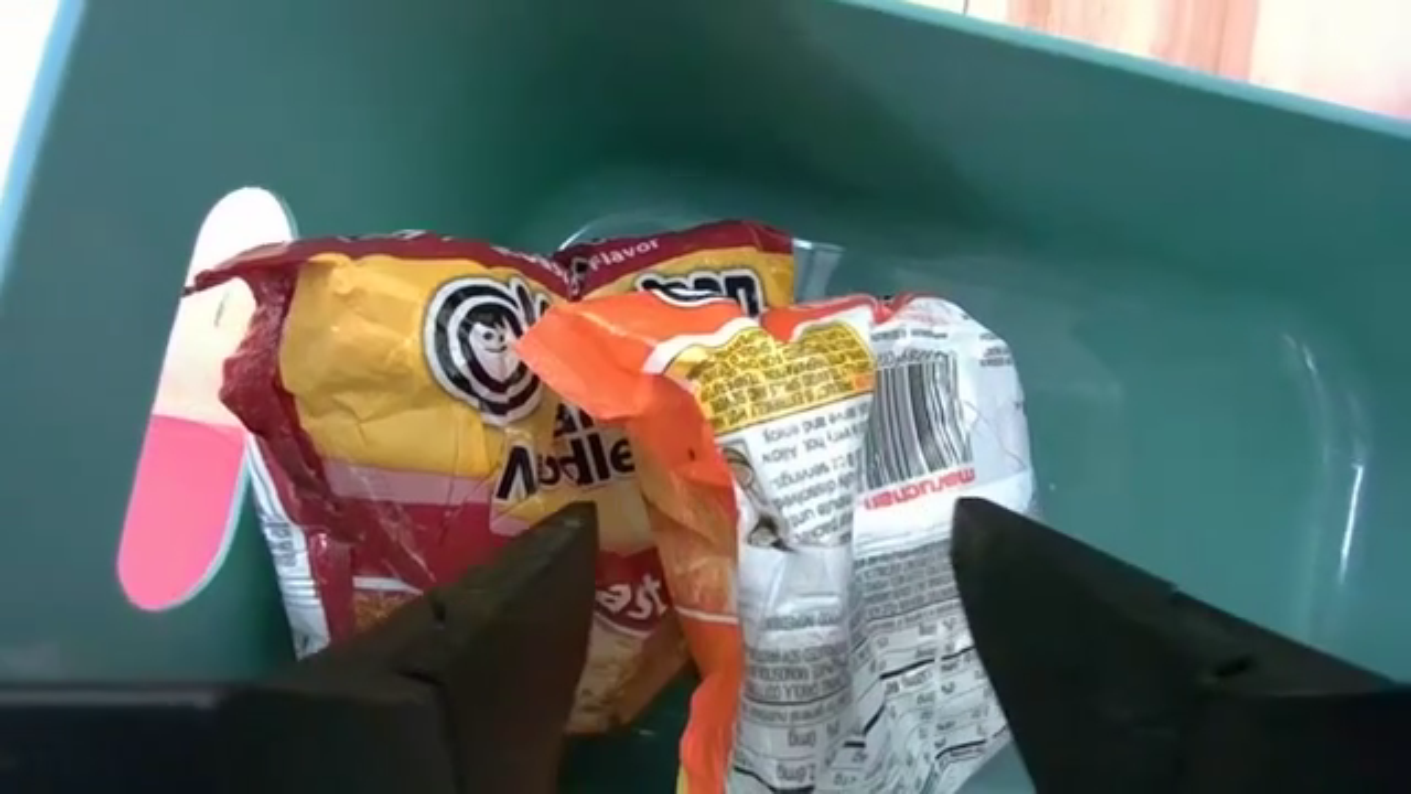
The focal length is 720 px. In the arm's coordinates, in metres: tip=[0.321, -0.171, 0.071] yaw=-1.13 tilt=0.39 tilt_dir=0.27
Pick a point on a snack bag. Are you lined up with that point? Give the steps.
Snack bag: at (821, 417)
Going straight down, the gripper lands at: (777, 529)
Error right in the picture ≈ 0.004 m
Error up in the picture ≈ 0.017 m
Picture right, in the arm's axes = (cos(yaw), sin(yaw)) = (cos(-1.13), sin(-1.13)) = (0.427, -0.904)
Picture up, in the arm's axes = (-sin(yaw), cos(yaw)) = (0.904, 0.427)
Move = error right × picture right + error up × picture up = 0.004 × (0.427, -0.904) + 0.017 × (0.904, 0.427) = (0.017, 0.004) m
Goal = tip + move = (0.321, -0.171) + (0.017, 0.004) = (0.338, -0.167) m
Length of the move = √(0.017² + 0.004²) = 0.017 m
Lined up (within 0.02 m)? 0.017 < 0.02, so yes
